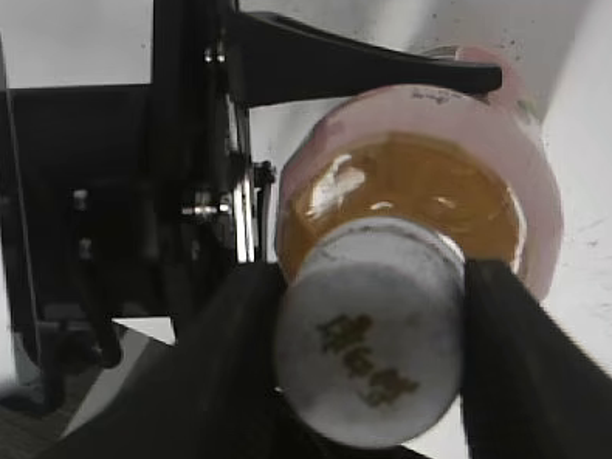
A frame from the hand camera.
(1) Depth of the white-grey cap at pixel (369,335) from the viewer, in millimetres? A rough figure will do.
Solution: roughly 103 millimeters
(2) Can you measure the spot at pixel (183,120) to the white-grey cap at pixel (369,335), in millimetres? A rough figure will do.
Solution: roughly 98 millimeters
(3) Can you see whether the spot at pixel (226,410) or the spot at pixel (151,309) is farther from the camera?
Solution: the spot at pixel (151,309)
